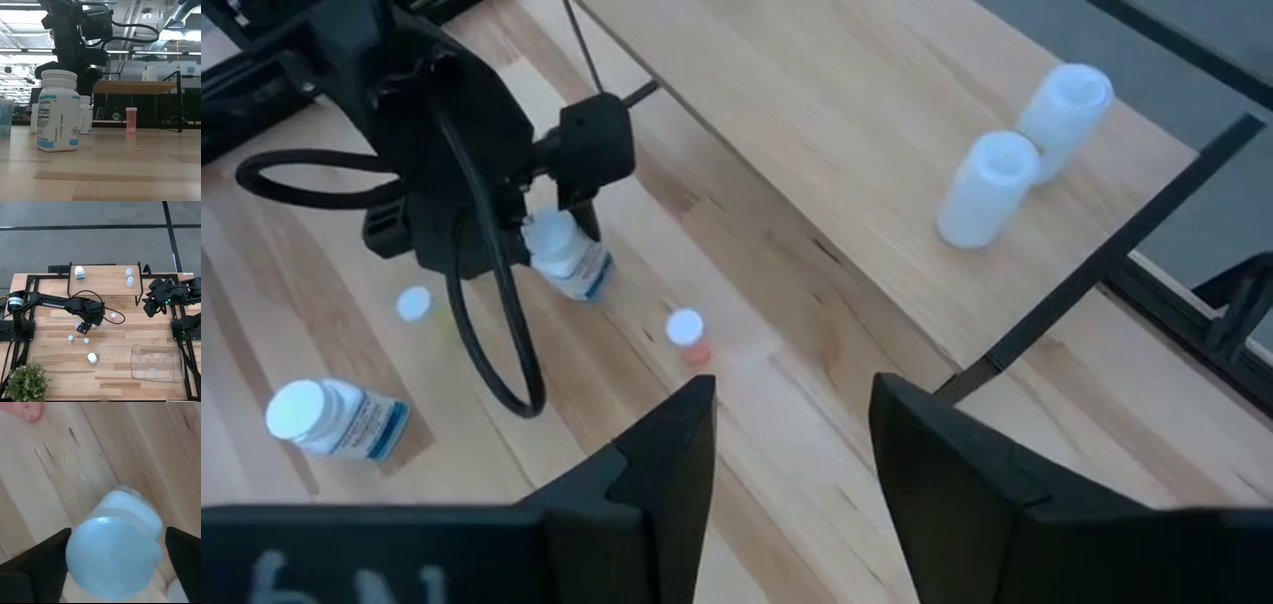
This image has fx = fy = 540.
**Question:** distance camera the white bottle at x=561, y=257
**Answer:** The white bottle at x=561, y=257 lies at roughly 38.5 cm from the camera.

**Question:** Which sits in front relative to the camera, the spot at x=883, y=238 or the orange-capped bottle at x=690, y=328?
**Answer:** In the comparison between the spot at x=883, y=238 and the orange-capped bottle at x=690, y=328, the closer to the camera is the spot at x=883, y=238.

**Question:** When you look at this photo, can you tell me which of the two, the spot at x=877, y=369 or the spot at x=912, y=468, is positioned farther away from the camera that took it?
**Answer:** Measured from the camera, the farther of the spot at x=877, y=369 and the spot at x=912, y=468 is the spot at x=877, y=369.

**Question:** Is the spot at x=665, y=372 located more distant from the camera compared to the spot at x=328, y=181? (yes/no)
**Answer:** No.

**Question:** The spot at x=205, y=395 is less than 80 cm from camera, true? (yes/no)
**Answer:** Yes.

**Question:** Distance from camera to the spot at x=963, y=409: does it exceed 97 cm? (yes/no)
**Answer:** No.

